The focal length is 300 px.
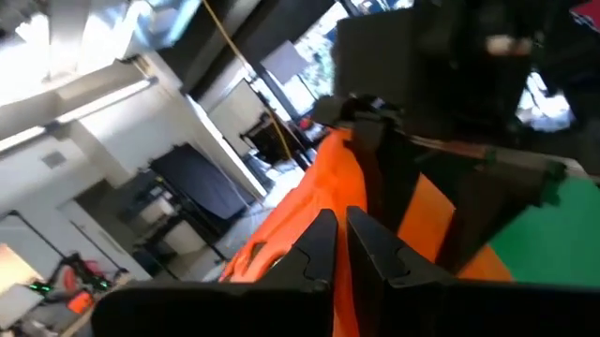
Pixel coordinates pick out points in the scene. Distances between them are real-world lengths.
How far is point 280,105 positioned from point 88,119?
257.9 centimetres

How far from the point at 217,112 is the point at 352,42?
15.228 feet

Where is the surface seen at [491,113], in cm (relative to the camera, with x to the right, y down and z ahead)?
(8.8, -2.7, 14.1)

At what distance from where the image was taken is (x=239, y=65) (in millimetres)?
4234

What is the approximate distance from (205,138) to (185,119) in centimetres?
43.4

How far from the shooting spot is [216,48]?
416.9cm

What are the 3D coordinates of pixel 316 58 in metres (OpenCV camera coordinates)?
(0.165, -1.375, 3.672)

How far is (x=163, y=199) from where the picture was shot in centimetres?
358.7

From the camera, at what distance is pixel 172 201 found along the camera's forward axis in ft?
11.986

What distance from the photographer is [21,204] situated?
11.560 ft

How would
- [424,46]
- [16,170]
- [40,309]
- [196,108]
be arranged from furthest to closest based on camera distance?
[196,108]
[16,170]
[40,309]
[424,46]

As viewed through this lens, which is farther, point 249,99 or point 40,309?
point 249,99

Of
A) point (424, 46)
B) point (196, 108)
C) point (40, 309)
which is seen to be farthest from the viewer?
point (196, 108)

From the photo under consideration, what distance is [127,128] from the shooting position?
14.122 feet

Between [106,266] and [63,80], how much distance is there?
2.308m

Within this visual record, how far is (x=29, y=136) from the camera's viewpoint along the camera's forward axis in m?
3.572

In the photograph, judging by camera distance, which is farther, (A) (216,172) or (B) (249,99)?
(A) (216,172)

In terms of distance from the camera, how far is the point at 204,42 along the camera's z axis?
4.197 metres

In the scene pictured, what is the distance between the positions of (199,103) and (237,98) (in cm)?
89.5

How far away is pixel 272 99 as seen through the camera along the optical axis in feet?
13.216

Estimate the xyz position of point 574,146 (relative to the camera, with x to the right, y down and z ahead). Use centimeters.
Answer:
(10.5, -1.0, 11.6)

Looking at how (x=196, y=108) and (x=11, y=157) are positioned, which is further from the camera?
(x=196, y=108)

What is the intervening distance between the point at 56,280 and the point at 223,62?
10.460 feet
